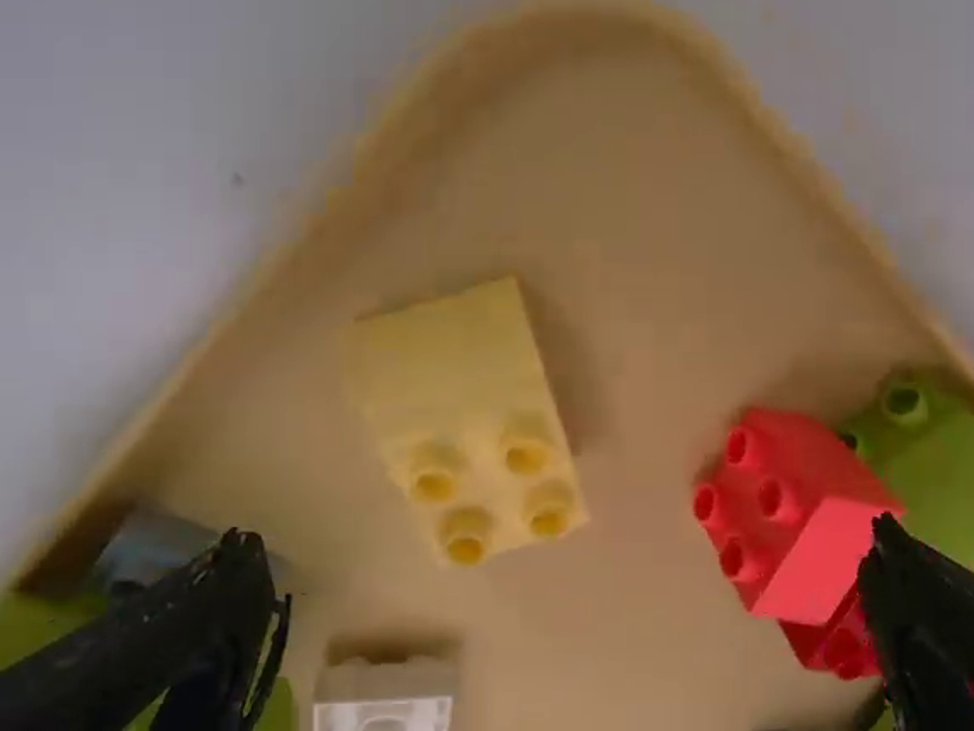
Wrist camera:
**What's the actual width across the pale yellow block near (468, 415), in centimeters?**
about 3.1 cm

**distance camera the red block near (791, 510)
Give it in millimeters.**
about 125 mm

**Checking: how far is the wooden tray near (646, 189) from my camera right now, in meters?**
about 0.121 m

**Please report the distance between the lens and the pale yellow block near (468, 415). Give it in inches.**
about 4.5 in

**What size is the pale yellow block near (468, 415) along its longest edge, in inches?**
about 2.0 in

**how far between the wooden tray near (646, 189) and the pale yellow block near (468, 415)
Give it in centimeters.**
about 5.2 cm

